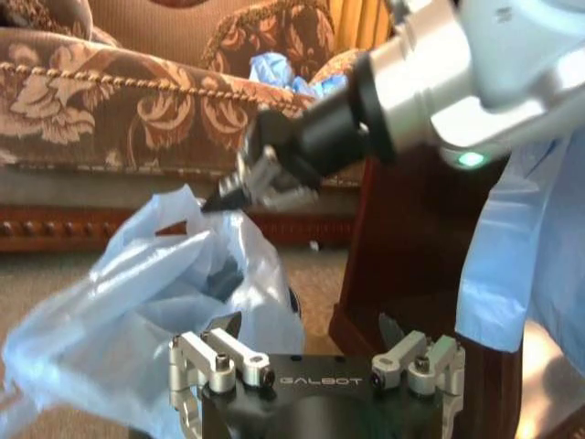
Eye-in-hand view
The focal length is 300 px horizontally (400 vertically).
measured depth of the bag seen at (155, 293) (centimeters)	34.8
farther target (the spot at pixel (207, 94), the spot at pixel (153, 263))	spot at pixel (207, 94)
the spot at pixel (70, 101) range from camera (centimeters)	64.9
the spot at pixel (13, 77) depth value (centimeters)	59.9
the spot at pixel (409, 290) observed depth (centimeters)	93.6
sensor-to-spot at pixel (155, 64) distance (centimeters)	75.1
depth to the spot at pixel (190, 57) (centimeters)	151.2
